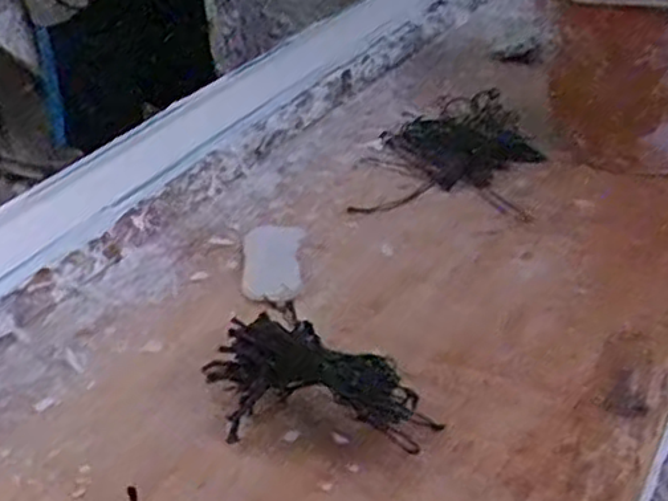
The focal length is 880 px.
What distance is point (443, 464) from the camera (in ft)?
1.89

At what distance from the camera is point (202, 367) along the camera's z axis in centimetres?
66.8

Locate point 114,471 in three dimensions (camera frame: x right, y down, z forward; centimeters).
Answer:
(-14.4, 14.5, 58.1)

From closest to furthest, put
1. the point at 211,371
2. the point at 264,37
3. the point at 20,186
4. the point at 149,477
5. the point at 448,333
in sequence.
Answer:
the point at 149,477, the point at 211,371, the point at 448,333, the point at 264,37, the point at 20,186

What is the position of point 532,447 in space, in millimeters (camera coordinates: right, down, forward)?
(133, 132, 587)

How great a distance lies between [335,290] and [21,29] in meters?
1.18

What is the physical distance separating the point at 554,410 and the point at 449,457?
0.09m

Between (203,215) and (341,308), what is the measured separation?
0.22m

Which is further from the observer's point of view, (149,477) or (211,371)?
(211,371)

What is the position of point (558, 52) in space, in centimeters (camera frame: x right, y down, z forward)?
(26.7, -23.6, 104.0)

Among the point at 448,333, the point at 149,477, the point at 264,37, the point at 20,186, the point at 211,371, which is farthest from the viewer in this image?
the point at 20,186

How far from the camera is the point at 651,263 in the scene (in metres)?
1.12

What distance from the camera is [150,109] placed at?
1.72 m

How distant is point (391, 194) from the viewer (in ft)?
2.90

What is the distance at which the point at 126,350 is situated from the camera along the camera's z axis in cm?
69.4

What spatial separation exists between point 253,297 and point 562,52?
20.27 inches

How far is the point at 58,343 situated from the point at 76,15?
1032 millimetres

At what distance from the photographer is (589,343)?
25.71 inches

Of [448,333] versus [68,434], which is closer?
[68,434]

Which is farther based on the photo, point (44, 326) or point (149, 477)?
point (44, 326)

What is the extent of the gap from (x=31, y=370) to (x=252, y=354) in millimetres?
184

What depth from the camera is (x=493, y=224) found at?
837mm

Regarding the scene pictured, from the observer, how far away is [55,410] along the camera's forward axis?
643 mm
